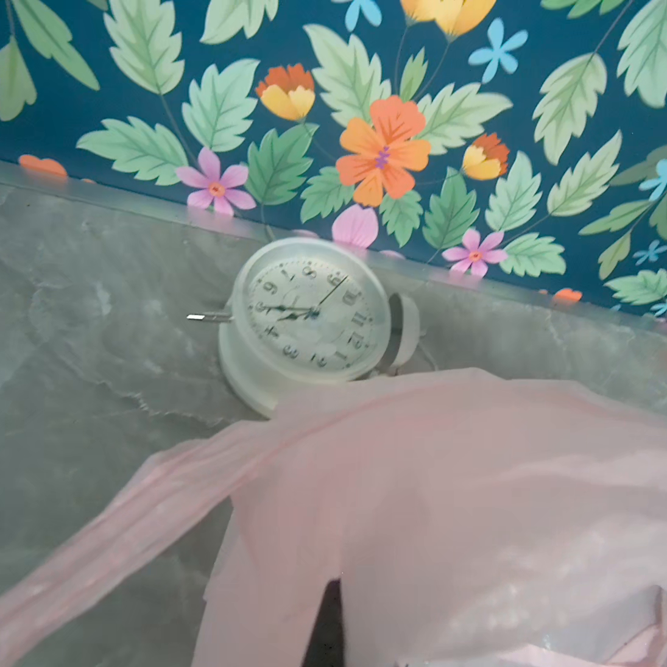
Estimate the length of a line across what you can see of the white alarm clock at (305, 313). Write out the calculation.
True size ≈ 11.5 cm
Edge pixels: (219, 351), (379, 282)
Apparent size = √((379 − 219)² + (351 − 282)²) = 174 px
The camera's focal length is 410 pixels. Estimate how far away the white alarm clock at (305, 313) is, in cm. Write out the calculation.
Depth = focal length × true size / apparent size = 410 × 11.5 / 174 = 27.1 cm
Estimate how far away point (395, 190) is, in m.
0.35
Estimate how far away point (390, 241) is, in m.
0.39
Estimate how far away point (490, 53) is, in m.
0.27
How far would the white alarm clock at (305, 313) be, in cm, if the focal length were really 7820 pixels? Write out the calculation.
Depth = focal length × true size / apparent size = 7820 × 11.5 / 174 = 516.8 cm
